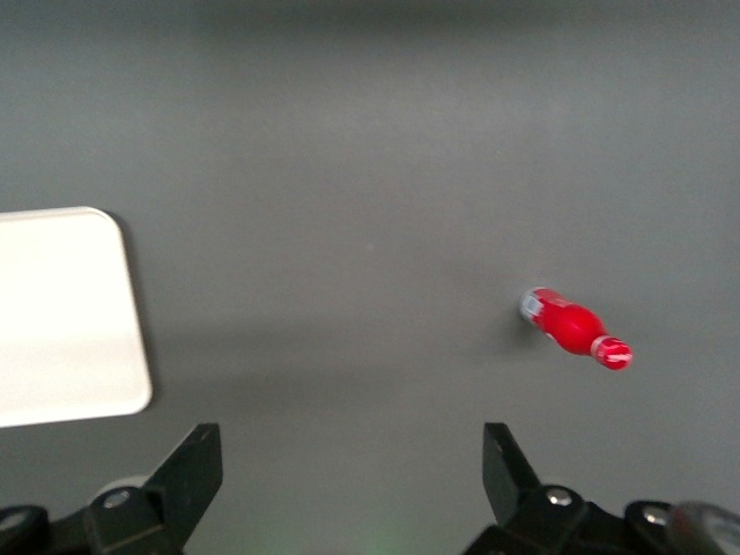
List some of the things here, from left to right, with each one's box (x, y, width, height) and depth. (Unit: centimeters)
- white tray: [0, 207, 151, 220]; 55.9 cm
- red bottle: [520, 288, 112, 82]; 45.0 cm

